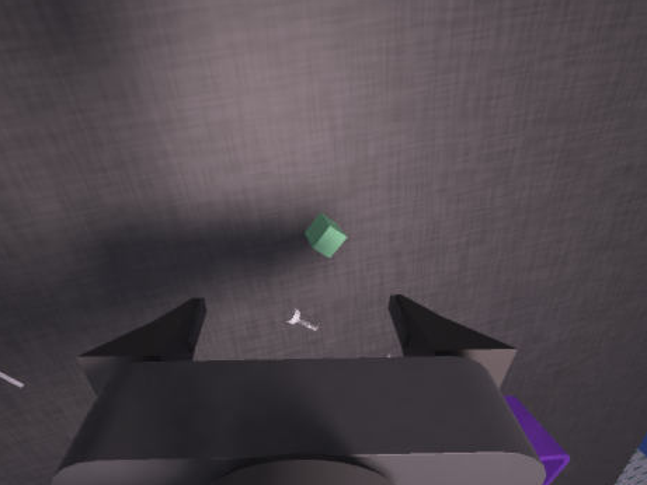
(1) camera to the block at pixel [324, 236] distance pls
Report lengths in centimetres. Round it.
Solution: 26 centimetres
(2) What is the depth value of the bolt at pixel [295, 316] in centimetres? Round it.
Solution: 30 centimetres
(3) Is pixel [82, 205] nearer to the point the photo was taken from than pixel [350, 292]?
Solution: yes
(4) Estimate the true distance between the block at pixel [324, 236] and the bolt at pixel [295, 316]. Report lengths in centimetres. Round it.
Solution: 9 centimetres
(5) Tell me the distance from the camera to pixel [646, 243]. Report lengths in centimetres. Round it.
Solution: 41 centimetres
